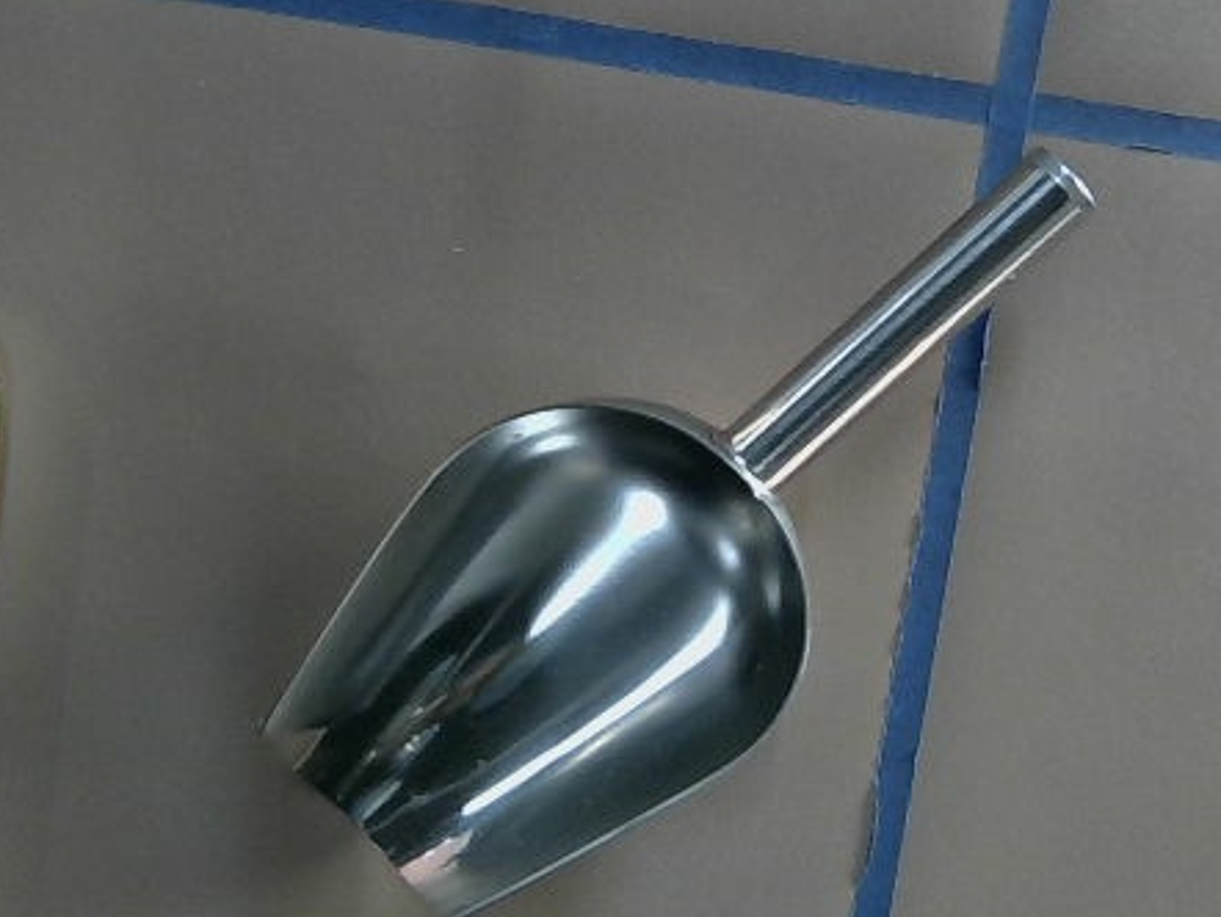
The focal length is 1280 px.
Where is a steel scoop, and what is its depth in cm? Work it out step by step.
Pixel: (573, 631)
Endpoints: (369, 833), (1047, 155)
Size in the image = √((1047 − 369)² + (833 − 155)²) = 959 px
Actual size ≈ 23.2 cm
Depth = focal length × actual size ÷ size in the image = 1280 × 23.2 ÷ 959 = 31.0 cm
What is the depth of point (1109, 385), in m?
0.331
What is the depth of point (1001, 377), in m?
0.331
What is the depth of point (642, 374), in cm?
33.1
